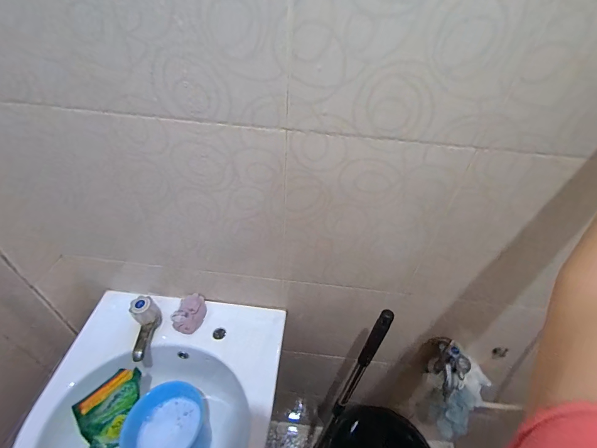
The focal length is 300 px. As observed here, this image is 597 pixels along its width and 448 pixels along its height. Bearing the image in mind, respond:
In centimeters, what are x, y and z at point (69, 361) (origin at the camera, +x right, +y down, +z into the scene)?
(-44.4, 26.6, 58.7)

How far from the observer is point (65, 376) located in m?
0.567

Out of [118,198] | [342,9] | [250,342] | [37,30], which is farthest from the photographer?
[250,342]

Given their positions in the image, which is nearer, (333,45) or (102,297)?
(333,45)

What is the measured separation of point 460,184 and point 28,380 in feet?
3.358

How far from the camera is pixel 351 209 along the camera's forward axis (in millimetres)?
478

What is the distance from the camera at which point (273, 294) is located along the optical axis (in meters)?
0.664

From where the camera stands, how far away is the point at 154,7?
12.48 inches

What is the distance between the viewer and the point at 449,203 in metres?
0.451

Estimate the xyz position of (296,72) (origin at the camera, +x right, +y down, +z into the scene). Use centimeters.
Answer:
(-0.2, -17.4, 35.0)

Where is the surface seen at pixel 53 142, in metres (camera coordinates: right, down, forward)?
(-0.363, -0.121, 0.448)

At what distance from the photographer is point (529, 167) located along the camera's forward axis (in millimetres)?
404

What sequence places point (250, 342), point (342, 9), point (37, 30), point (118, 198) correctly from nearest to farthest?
point (342, 9), point (37, 30), point (118, 198), point (250, 342)

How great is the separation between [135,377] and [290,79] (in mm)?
583

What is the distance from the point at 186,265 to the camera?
0.622m

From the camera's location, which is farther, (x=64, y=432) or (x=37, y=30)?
(x=64, y=432)

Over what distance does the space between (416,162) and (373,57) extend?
0.150 m

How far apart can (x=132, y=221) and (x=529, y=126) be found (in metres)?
0.624

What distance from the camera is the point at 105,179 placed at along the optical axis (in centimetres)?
49.2

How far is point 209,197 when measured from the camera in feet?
1.584

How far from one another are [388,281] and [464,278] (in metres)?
0.137

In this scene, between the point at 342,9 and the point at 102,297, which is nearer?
the point at 342,9

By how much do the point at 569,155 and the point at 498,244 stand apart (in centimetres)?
16.4
